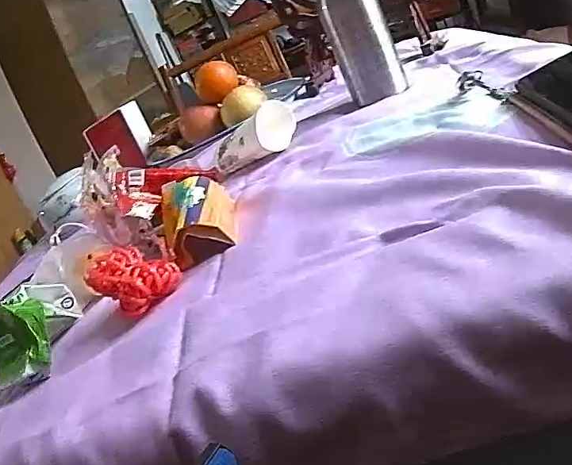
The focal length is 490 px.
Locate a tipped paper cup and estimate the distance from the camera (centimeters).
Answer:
[258, 138], 52.0 centimeters

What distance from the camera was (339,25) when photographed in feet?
1.791

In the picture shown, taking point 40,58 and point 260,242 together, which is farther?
point 40,58

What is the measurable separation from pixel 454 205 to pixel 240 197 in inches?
9.66

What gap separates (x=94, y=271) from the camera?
34.2 centimetres

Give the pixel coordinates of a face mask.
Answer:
[412, 126]

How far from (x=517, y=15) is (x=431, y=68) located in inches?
57.29

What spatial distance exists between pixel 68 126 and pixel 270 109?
250.0cm

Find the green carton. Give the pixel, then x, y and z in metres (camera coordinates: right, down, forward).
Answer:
[16, 344], at (-0.206, 0.070, 0.317)

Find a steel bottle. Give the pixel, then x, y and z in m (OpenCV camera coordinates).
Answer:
[361, 31], at (0.075, -0.238, 0.539)

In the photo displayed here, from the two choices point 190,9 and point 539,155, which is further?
point 190,9

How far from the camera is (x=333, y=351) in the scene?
18.2 cm

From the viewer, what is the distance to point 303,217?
33.2 cm

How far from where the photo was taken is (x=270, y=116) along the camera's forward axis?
0.550 metres

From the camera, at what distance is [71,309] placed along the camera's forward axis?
38.5cm

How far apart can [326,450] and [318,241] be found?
0.457ft

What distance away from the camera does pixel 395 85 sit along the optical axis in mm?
560

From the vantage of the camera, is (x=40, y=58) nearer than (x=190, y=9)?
Yes

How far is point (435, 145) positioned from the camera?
13.42 inches

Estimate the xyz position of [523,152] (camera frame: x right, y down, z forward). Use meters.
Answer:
(0.139, -0.052, 0.268)

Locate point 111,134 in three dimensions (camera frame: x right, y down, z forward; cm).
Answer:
(-34.4, -19.4, 89.6)
